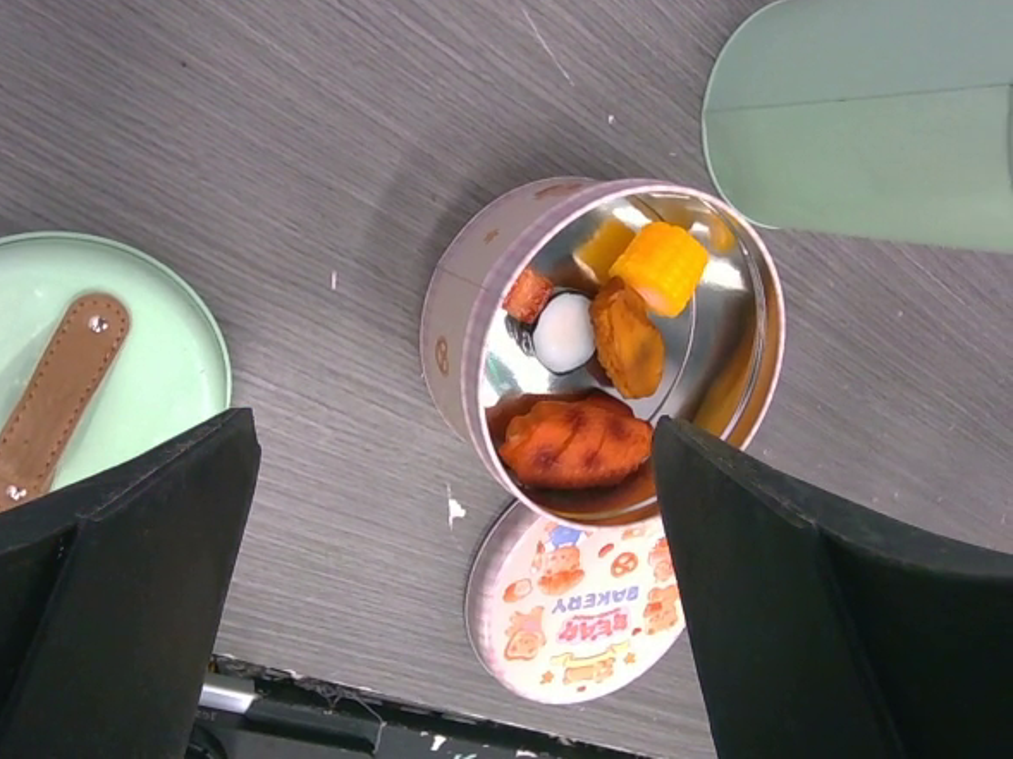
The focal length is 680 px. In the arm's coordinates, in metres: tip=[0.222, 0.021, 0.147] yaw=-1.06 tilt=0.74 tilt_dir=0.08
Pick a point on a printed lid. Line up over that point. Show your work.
Printed lid: pixel (575, 611)
Spot straight below the gripper: (336, 321)
Error right in the picture ≈ 0.113 m
Error up in the picture ≈ -0.152 m
Picture right, in the arm's axes = (cos(yaw), sin(yaw)) = (cos(-1.06), sin(-1.06)) = (0.489, -0.872)
Picture up, in the arm's axes = (-sin(yaw), cos(yaw)) = (0.872, 0.489)
Move = error right × picture right + error up × picture up = 0.113 × (0.489, -0.872) + (-0.152) × (0.872, 0.489) = (-0.077, -0.173) m
New position = tip + move = (0.222, 0.021) + (-0.077, -0.173) = (0.145, -0.152) m
Distance to move = √((-0.077)² + (-0.173)²) = 0.189 m
Lined up before the move (within 0.02 m)? 0.189 ≥ 0.02, so no
